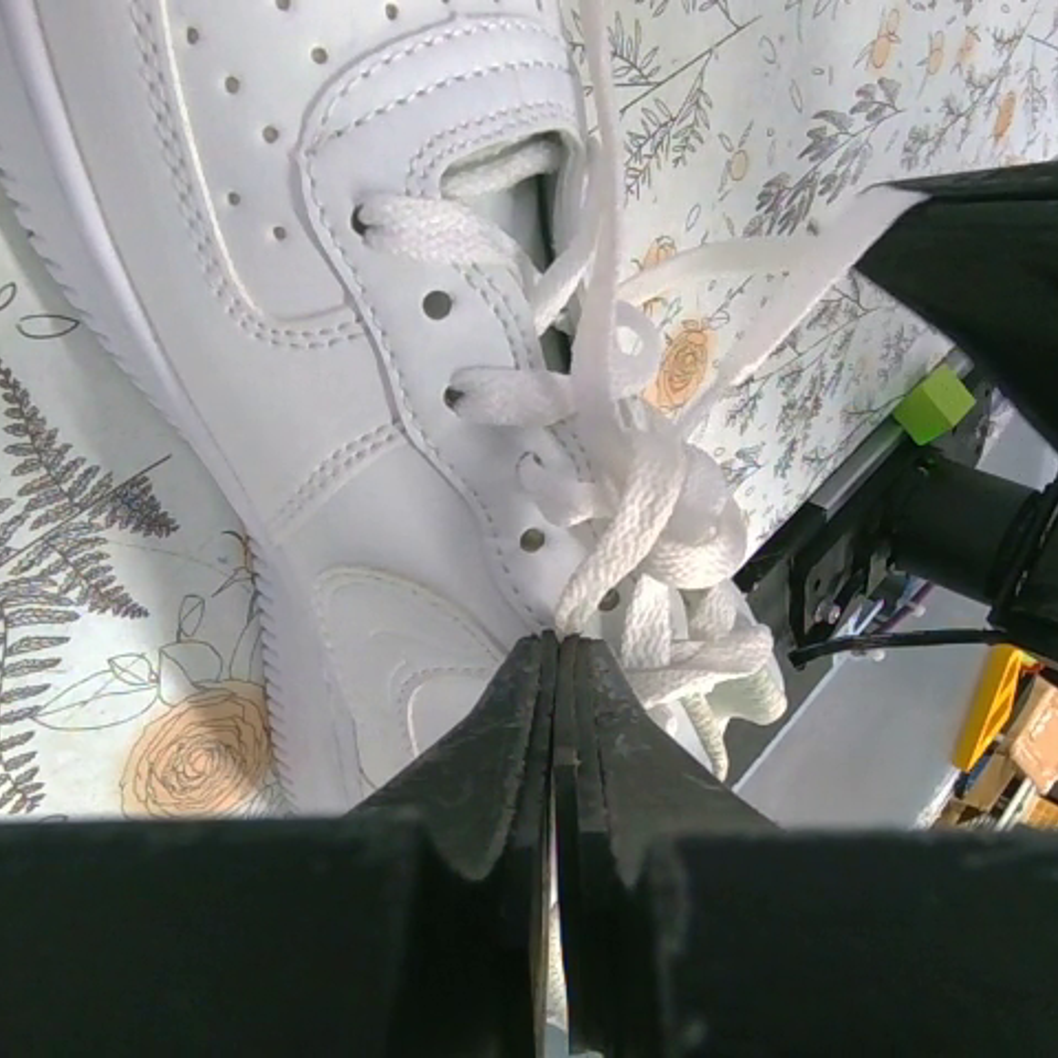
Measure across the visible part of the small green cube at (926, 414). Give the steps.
Actual size ≈ 3.6 cm
Opposite edges: (908, 433), (961, 380)
Size in pixels = √((961 - 908)² + (433 - 380)²) = 75 px
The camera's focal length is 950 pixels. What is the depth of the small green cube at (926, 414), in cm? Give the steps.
Distance from the camera = focal length · actual size / size in pixels = 950 · 3.6 / 75 = 45.6 cm
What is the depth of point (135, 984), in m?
0.029
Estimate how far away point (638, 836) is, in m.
0.073
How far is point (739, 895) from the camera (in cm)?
3.1
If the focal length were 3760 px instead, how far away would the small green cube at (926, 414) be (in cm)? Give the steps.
Distance from the camera = focal length · actual size / size in pixels = 3760 · 3.6 / 75 = 180.5 cm
